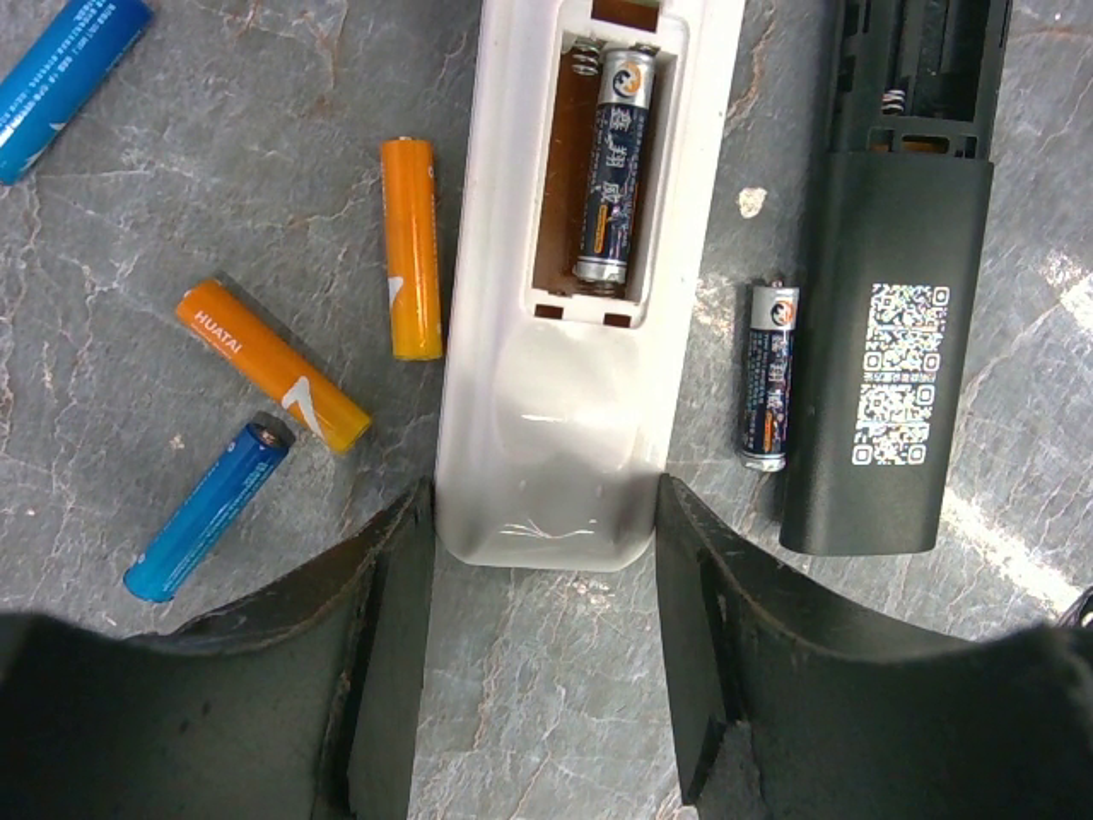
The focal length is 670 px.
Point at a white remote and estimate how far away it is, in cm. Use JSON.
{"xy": [564, 342], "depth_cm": 13.1}
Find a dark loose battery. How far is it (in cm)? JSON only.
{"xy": [769, 378], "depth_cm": 15.0}
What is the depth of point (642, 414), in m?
0.138
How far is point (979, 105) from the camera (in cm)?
14.1
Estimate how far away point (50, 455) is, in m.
0.139
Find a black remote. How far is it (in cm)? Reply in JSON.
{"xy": [888, 308], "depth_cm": 14.4}
